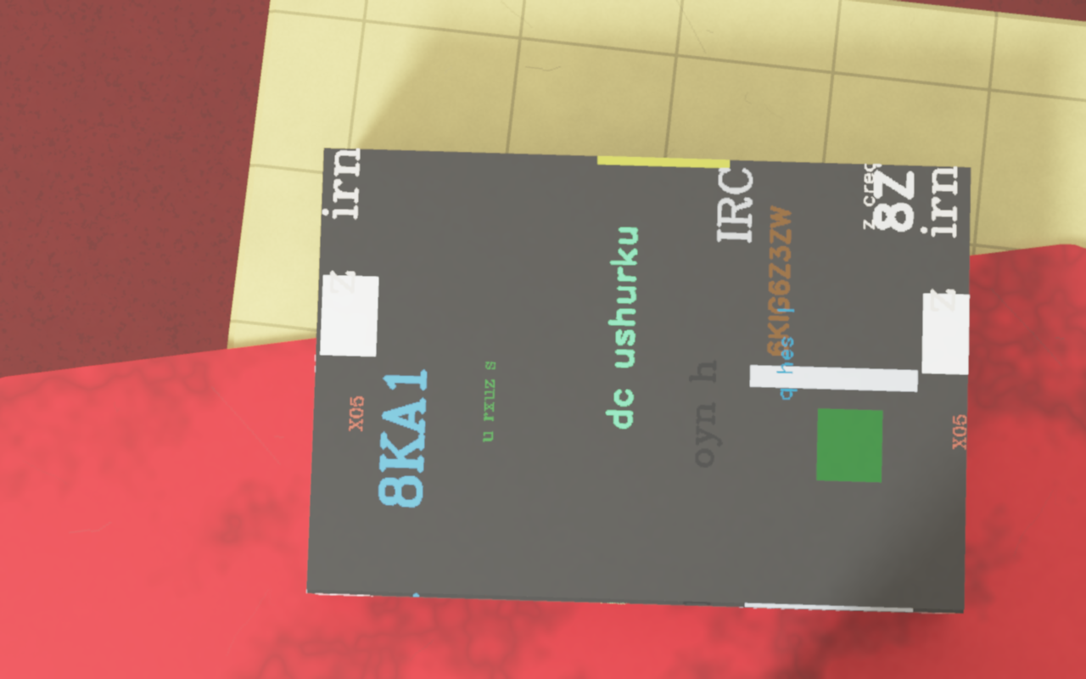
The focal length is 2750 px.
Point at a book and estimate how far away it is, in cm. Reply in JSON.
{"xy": [640, 381], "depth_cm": 77.2}
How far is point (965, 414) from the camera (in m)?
0.77
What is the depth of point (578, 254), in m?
0.78
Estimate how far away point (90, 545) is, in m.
0.80
